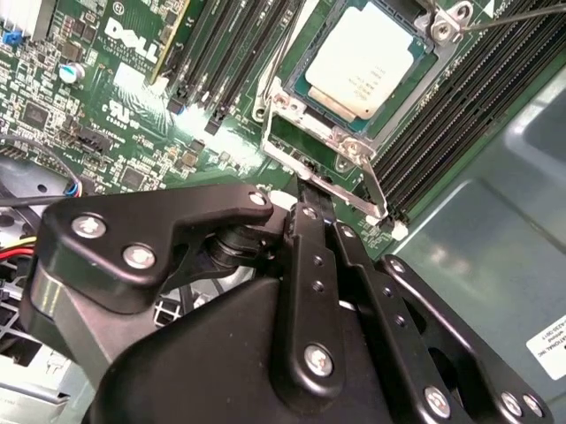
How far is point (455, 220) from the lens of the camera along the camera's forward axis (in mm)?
198

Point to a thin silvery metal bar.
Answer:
(340, 189)

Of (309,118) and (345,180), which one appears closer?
(309,118)

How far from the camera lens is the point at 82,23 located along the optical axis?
0.539 feet

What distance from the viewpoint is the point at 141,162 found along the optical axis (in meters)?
0.20

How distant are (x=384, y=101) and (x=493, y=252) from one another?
9.2cm

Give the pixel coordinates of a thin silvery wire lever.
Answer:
[497, 22]

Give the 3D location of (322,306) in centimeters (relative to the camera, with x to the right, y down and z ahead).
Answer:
(0.9, 2.2, 7.8)

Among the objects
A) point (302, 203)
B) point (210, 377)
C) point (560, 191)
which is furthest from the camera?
point (560, 191)

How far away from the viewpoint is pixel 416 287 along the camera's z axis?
4.47 inches

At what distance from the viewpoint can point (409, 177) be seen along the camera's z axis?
207mm

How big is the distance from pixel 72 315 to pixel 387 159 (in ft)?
0.58

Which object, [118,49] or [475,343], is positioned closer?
[475,343]

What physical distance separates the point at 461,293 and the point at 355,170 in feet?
0.28

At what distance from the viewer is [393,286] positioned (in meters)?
0.10

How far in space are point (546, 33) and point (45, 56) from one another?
0.25 m

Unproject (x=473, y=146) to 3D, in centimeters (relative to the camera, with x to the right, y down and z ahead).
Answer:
(11.0, -3.7, 19.9)

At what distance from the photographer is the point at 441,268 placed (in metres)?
0.19

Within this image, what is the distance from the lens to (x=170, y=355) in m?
0.06
